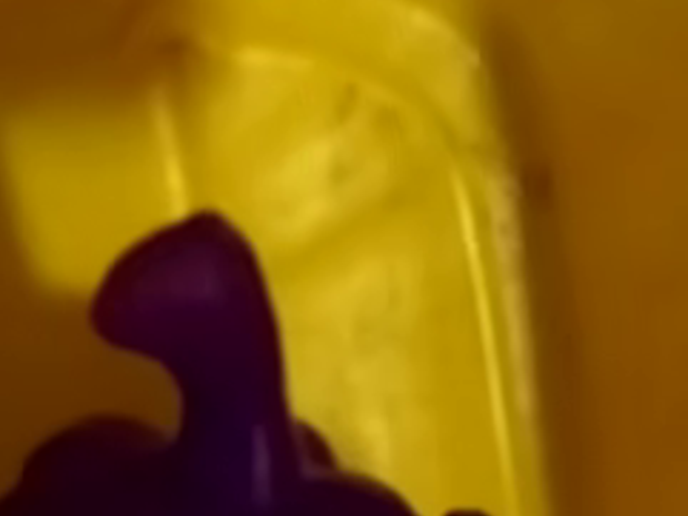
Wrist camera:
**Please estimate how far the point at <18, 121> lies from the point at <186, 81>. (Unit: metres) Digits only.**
0.031

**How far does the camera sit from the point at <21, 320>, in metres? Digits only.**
0.190

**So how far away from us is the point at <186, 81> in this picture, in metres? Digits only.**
0.194

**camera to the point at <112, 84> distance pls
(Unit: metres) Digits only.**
0.192

